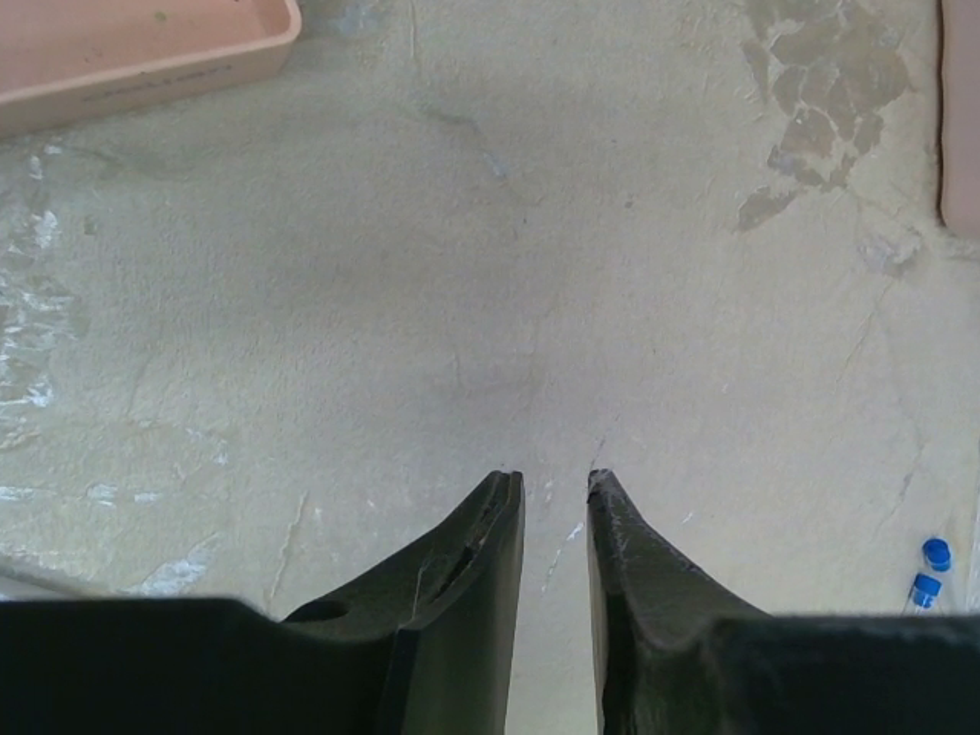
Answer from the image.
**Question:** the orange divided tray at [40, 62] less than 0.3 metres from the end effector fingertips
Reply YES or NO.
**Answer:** YES

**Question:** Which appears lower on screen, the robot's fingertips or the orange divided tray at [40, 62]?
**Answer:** the robot's fingertips

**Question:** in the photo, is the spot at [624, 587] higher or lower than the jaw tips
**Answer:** lower

